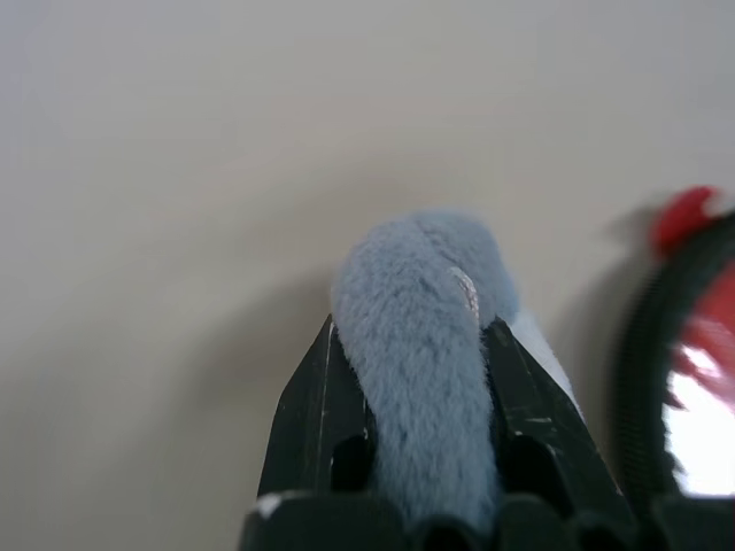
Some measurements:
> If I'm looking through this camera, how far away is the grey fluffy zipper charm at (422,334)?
I'd estimate 69mm.
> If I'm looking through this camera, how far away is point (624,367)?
I'd estimate 134mm.
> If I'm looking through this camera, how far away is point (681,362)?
I'd estimate 128mm.
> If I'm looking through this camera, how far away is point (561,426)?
I'd estimate 63mm.
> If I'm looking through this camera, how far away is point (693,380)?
I'd estimate 127mm.
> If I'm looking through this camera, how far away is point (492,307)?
I'd estimate 85mm.
